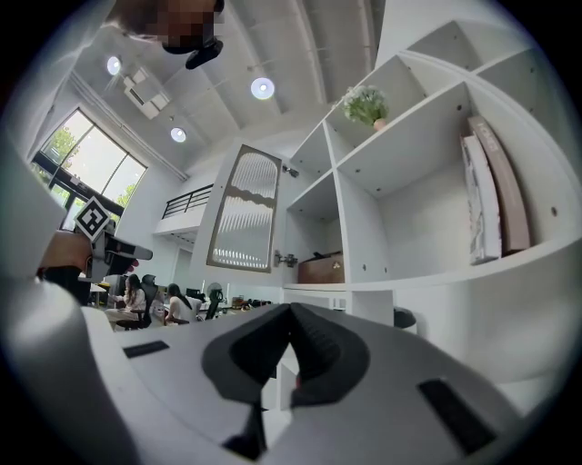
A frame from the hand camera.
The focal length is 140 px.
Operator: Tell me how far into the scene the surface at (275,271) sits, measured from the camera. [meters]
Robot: 0.465 m.
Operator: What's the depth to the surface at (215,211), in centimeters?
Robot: 41.8 cm.
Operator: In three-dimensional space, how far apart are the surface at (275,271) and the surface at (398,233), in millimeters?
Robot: 432 mm.
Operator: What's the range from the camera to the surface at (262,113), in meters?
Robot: 3.438 m.
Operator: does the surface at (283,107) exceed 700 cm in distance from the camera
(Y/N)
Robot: N.
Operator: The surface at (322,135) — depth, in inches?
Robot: 21.1 in.
